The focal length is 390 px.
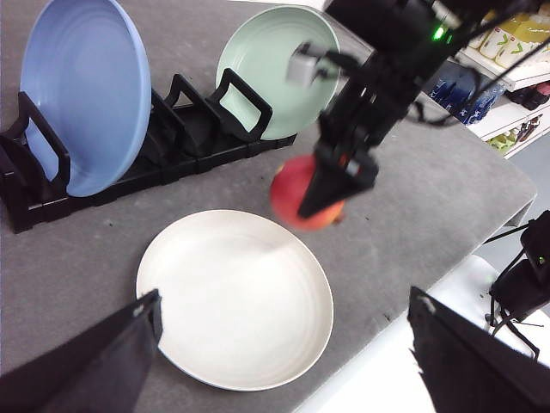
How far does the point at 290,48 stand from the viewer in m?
0.600

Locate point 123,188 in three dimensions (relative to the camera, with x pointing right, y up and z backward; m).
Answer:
(-0.185, 0.020, -0.445)

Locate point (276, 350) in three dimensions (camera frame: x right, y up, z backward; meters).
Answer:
(-0.010, -0.143, -0.387)

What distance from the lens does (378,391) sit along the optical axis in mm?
409

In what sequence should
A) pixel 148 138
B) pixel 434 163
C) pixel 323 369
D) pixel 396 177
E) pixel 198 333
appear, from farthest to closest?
pixel 434 163
pixel 396 177
pixel 148 138
pixel 323 369
pixel 198 333

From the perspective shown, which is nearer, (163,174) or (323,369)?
(323,369)

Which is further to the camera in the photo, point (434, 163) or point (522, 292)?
point (434, 163)

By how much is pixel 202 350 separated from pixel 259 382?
6.0 cm

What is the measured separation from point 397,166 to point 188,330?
1.622 feet

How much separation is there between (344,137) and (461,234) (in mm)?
372

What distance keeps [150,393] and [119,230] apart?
17.4 cm

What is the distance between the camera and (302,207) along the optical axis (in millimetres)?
416

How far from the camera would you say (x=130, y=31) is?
34.4 cm

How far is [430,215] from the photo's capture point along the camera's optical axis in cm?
65.0

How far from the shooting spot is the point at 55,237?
39.2 centimetres

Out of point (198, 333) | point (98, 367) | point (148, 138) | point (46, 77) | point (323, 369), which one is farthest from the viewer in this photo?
point (148, 138)

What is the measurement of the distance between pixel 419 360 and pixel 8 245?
0.394 m

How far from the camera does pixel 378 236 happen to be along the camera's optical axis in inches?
22.27

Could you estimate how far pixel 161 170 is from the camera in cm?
47.2

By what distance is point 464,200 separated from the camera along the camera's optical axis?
0.718 metres

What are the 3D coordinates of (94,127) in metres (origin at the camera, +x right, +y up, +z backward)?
(-0.200, 0.082, -0.411)

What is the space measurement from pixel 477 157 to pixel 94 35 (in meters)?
0.770

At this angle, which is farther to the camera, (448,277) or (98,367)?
(448,277)
